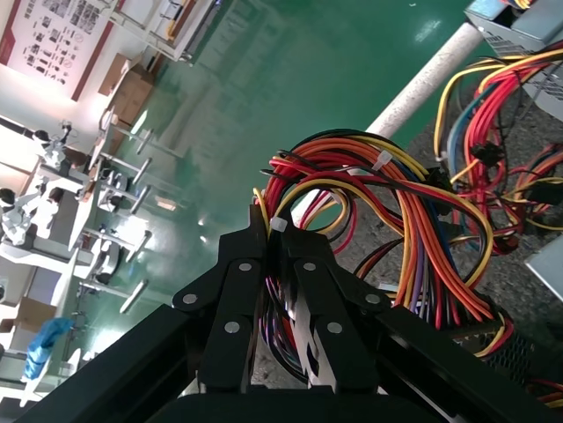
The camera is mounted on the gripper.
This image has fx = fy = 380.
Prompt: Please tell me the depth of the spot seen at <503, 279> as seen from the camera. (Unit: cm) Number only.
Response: 36.4

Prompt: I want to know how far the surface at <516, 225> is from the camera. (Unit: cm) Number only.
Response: 29.8

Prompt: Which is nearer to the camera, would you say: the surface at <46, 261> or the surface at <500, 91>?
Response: surface at <500, 91>

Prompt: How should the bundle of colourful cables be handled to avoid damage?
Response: Lift gently, without tugging or snagging.

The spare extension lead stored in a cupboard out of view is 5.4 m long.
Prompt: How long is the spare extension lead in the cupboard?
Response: The spare extension lead is 5.4 m long.

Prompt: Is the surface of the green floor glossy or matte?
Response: Glossy

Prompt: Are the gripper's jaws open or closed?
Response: The gripper is closed, or nearly so, at its tips.

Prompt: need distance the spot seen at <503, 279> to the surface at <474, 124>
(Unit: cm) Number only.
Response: 16.5

